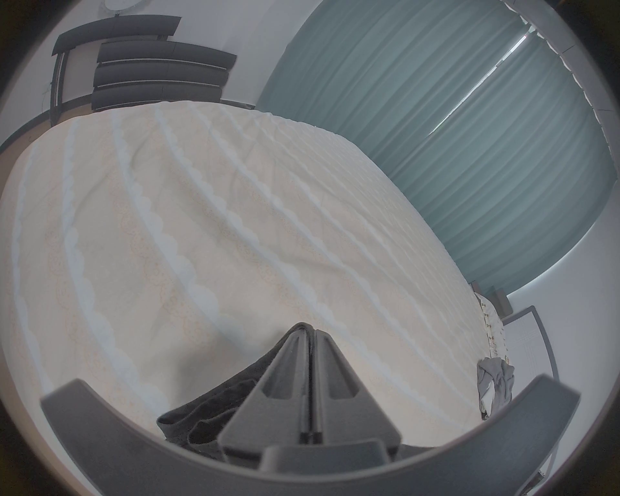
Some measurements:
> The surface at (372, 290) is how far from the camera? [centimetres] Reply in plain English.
Along the camera's viewing axis, the surface at (372, 290) is 23.5 cm out.
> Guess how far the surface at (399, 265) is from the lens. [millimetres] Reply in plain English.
In this image, the depth of the surface at (399, 265) is roughly 340 mm.
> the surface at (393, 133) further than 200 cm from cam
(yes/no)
no
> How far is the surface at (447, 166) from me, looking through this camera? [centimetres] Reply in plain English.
The depth of the surface at (447, 166) is 99.2 cm.
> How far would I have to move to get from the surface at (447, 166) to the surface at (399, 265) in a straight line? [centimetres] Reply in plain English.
The straight-line distance between the surface at (447, 166) and the surface at (399, 265) is 128.1 cm.
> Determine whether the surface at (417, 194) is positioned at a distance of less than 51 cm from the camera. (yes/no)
no
